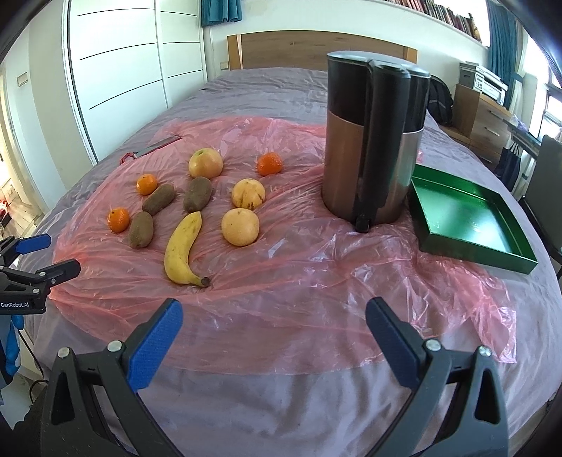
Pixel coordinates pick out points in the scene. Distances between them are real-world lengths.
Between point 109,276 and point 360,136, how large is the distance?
36.6 centimetres

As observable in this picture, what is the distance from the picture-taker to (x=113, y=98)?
73.8cm

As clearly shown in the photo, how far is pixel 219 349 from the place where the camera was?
176 millimetres

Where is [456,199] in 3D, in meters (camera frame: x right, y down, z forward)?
(0.375, -0.075, 0.323)

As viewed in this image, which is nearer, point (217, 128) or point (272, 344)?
point (272, 344)

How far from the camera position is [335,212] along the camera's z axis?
0.325 metres

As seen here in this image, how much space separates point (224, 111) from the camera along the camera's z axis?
71.2 centimetres

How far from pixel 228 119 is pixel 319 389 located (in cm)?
66.2

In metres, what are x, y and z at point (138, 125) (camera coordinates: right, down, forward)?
(-0.821, -0.671, 1.003)

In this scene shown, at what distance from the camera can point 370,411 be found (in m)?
0.132

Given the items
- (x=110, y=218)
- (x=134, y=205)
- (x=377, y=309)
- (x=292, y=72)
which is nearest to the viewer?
(x=377, y=309)

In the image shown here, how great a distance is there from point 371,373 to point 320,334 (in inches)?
2.53

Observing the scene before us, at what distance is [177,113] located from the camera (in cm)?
80.7

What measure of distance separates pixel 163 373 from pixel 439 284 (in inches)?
12.22

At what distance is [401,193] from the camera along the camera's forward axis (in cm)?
26.6

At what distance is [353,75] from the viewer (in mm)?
166

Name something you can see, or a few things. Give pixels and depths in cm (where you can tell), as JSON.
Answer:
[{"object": "green tray", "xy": [488, 258]}, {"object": "copper-and-black kettle", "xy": [374, 140], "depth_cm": 15.9}]

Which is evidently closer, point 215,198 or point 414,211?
point 414,211
